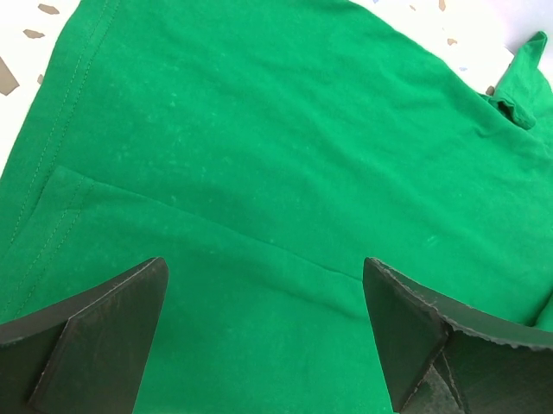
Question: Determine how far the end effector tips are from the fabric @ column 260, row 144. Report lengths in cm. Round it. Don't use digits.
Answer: twelve centimetres

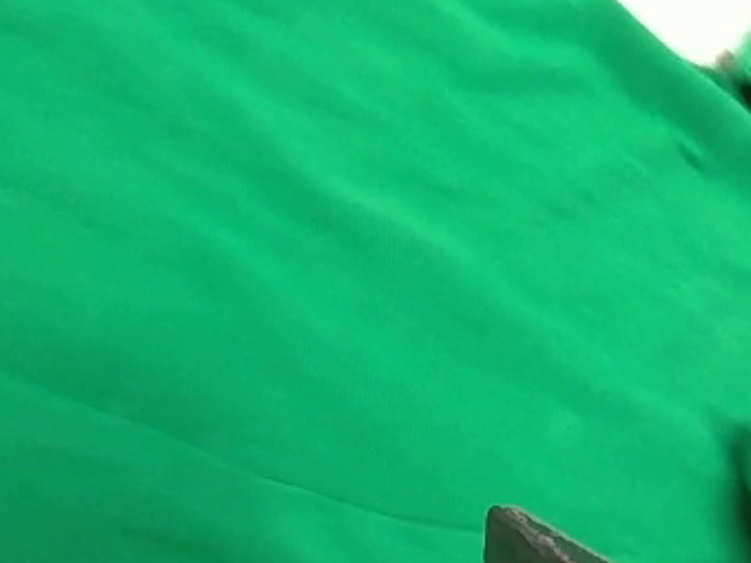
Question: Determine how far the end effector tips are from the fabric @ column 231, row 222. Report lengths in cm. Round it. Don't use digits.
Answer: thirteen centimetres

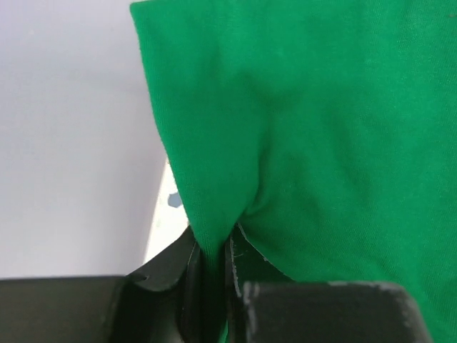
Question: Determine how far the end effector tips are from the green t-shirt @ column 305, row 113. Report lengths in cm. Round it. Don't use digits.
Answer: eight centimetres

